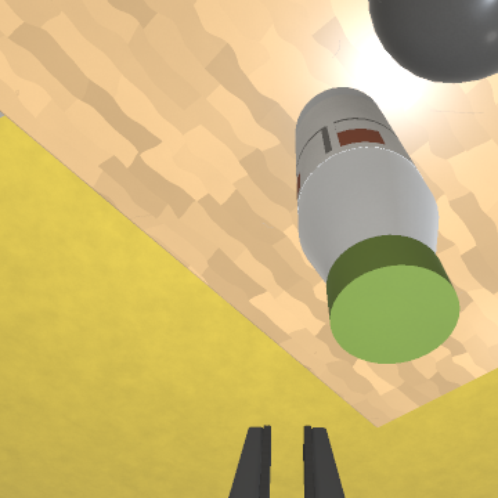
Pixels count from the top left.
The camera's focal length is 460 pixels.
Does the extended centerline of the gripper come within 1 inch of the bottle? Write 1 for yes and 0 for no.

0

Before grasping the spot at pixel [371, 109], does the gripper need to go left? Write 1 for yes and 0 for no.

0

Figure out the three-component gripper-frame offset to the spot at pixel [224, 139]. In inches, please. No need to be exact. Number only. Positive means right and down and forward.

[-1, -1, 6]

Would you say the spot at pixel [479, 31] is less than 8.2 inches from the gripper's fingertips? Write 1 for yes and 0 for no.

1

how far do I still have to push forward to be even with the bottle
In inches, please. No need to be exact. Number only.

1

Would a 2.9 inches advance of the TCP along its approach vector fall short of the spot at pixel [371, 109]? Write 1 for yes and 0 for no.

1

